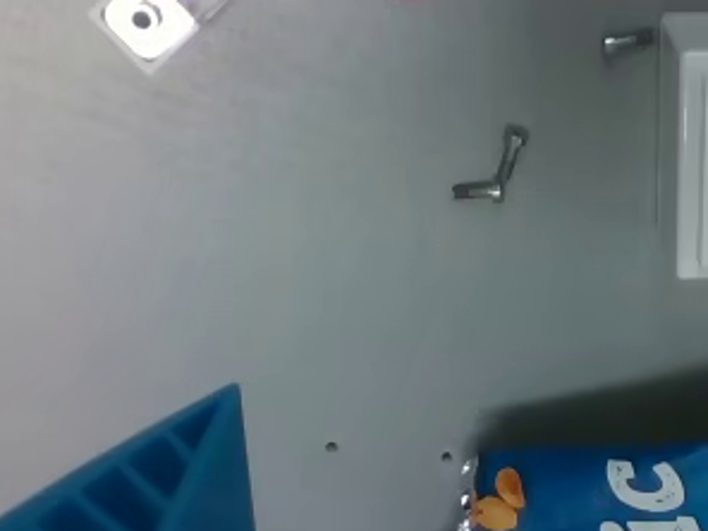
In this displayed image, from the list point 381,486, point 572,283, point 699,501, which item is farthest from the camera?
point 381,486

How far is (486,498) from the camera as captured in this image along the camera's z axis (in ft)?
1.370

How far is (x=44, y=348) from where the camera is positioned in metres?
0.451

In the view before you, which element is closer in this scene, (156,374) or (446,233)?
(446,233)

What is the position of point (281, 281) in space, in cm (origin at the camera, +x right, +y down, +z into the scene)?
(-2.1, 0.5, 43.4)

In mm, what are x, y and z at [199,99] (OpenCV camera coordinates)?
(-43, -46, 415)

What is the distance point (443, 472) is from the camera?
0.455m

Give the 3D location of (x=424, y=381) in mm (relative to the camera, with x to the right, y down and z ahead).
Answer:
(21, 36, 443)

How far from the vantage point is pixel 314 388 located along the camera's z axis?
1.468 feet

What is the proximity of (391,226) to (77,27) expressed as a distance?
0.332 feet

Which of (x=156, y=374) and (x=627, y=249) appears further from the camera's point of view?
(x=156, y=374)

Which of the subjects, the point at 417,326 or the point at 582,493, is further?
the point at 417,326

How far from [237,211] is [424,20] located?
0.079m

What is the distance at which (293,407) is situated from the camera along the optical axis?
1.479 ft

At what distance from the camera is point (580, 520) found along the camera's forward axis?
409 mm

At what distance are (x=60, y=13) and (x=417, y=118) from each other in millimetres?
100

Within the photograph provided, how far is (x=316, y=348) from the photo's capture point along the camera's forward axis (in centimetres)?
44.2

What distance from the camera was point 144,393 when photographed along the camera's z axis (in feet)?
1.487

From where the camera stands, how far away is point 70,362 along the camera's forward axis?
17.78 inches

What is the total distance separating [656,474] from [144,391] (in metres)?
0.159

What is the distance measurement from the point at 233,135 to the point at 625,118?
0.111 metres

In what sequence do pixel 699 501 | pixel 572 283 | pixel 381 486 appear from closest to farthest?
pixel 699 501, pixel 572 283, pixel 381 486

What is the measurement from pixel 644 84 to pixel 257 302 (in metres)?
0.131
